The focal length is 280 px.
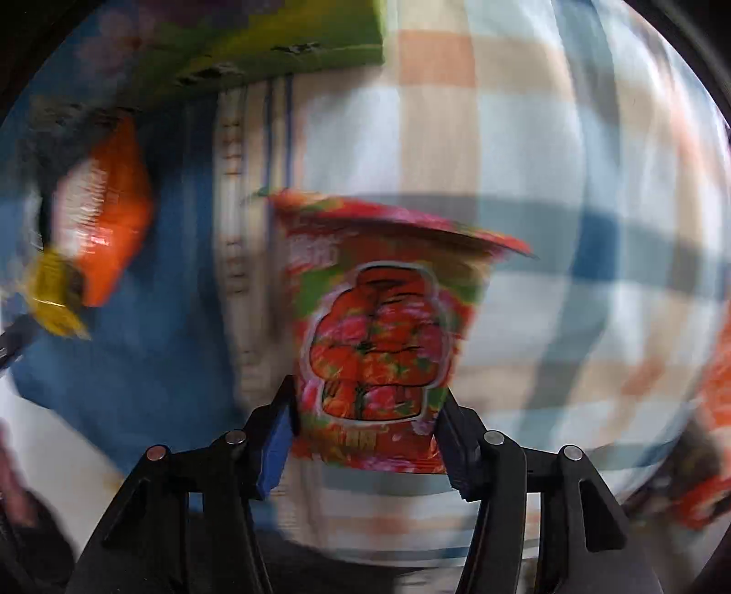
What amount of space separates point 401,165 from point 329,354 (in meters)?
0.077

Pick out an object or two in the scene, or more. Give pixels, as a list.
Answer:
- yellow packet [57, 297]
- orange packet [109, 219]

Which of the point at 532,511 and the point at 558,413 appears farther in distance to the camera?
the point at 532,511

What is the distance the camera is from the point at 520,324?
4.54 inches

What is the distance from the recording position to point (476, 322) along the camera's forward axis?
118mm

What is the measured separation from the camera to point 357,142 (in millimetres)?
99

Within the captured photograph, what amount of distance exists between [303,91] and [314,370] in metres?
0.115

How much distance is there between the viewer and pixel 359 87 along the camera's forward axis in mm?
89

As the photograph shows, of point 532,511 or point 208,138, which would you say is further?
point 532,511

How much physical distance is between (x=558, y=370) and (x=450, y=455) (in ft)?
0.292

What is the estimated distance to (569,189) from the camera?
8.9 cm

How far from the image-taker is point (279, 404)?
0.297 ft

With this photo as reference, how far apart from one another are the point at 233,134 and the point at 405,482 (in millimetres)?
216

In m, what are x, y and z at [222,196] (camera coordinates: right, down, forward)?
(-0.067, -0.055, 0.114)

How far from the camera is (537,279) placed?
10.7 centimetres

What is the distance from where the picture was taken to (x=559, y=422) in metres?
0.130

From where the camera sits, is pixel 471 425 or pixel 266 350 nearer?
pixel 471 425

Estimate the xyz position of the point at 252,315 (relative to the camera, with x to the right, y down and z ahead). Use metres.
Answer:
(-0.055, 0.002, 0.131)
